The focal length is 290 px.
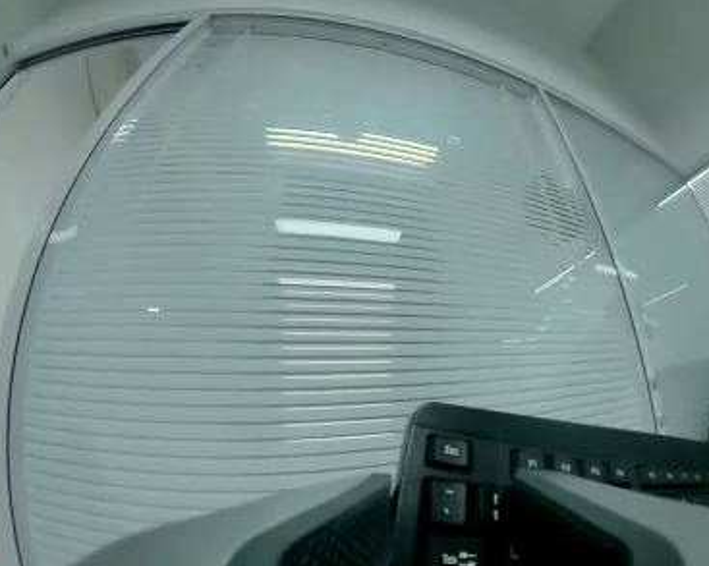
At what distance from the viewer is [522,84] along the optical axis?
90.7cm

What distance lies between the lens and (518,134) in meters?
0.757

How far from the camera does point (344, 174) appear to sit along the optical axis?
561mm

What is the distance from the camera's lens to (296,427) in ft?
1.153

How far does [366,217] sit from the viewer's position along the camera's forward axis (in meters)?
0.519

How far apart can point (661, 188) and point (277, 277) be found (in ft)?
4.988

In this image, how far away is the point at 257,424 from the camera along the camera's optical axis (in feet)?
1.149

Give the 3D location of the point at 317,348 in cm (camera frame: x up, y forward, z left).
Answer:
(-8.8, 40.3, 5.2)

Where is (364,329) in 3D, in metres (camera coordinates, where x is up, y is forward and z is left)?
(-0.066, 0.422, -0.013)

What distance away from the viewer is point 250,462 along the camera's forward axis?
32.7 cm

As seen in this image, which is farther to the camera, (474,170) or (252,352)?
(474,170)

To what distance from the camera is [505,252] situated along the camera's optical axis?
525 mm

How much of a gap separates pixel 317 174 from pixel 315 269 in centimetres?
20.1

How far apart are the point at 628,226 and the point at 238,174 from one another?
1.018m

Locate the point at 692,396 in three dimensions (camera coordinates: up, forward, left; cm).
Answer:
(-27.4, 39.0, -87.2)

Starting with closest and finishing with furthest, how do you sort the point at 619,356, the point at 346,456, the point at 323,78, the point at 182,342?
the point at 346,456, the point at 182,342, the point at 619,356, the point at 323,78

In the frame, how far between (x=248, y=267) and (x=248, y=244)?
0.041 meters

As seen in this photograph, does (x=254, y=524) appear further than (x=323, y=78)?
No

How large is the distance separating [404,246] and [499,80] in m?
0.913

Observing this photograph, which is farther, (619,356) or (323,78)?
(323,78)

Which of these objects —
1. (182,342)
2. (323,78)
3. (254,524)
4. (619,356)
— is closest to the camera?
(254,524)

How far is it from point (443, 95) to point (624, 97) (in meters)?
1.525

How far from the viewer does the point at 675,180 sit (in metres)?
0.909
